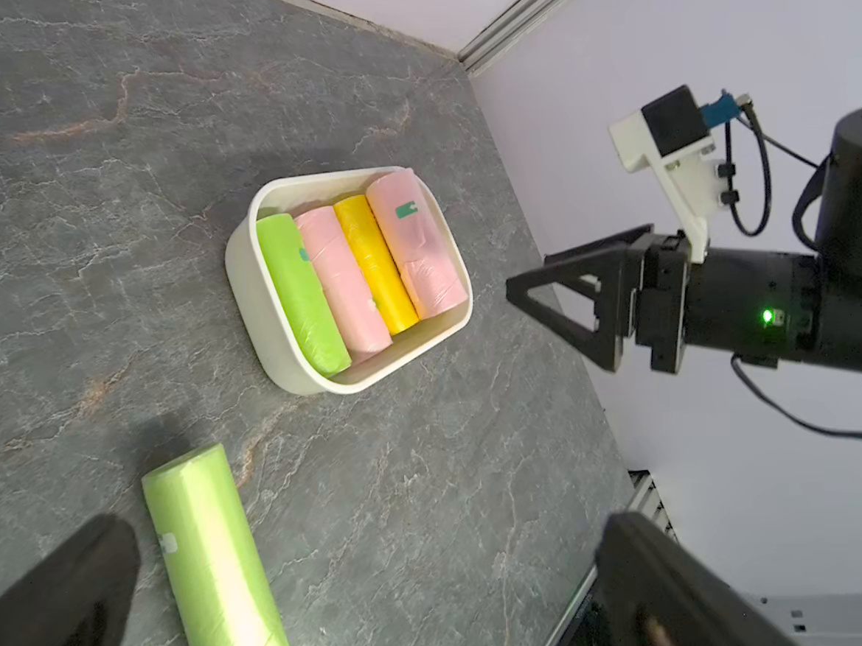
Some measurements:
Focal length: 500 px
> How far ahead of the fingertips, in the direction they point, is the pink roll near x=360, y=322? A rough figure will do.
282 mm along the approach axis.
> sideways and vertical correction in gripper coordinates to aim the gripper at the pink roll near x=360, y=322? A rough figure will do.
In the gripper's frame, pointing the fingers straight at the pink roll near x=360, y=322 calls for a shift of 3 mm right and 140 mm down.
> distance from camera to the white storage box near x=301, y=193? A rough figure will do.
Somewhere near 402 mm.
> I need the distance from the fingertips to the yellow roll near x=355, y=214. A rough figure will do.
357 mm.
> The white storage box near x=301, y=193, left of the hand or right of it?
Going by the photo, left.
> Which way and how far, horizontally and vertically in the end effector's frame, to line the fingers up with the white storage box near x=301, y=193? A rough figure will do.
Move the gripper 45 mm left and 49 mm down.
